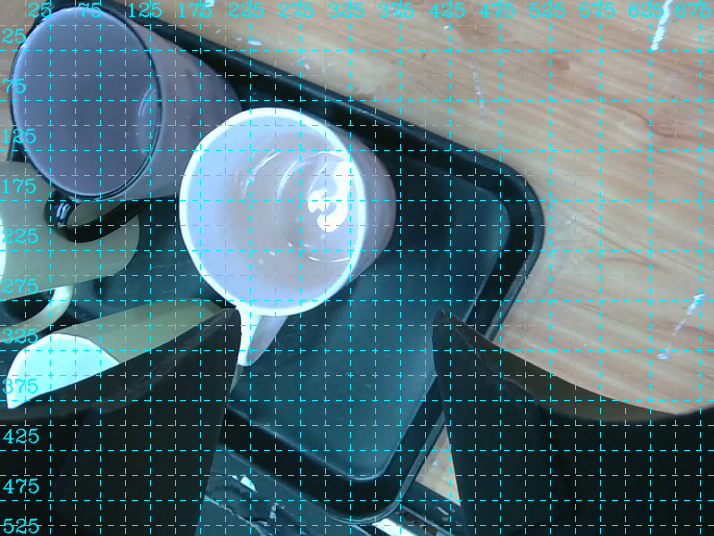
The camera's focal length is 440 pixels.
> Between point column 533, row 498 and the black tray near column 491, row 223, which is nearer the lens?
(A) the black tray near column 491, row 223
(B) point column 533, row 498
B
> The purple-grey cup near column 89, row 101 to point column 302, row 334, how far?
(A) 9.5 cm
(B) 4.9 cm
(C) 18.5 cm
C
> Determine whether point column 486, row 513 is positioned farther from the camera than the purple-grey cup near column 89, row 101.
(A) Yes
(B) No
B
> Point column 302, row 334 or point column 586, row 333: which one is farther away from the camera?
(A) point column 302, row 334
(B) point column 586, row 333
A
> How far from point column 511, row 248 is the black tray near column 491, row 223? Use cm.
1.8 cm
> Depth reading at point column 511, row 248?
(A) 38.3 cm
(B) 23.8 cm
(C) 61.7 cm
B
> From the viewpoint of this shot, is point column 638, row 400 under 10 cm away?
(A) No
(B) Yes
A
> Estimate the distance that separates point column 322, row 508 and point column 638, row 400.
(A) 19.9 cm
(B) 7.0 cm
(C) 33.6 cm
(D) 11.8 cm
A
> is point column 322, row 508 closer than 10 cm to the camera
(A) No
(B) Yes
A
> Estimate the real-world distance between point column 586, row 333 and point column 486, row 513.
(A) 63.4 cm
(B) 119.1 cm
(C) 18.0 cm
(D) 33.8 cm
C
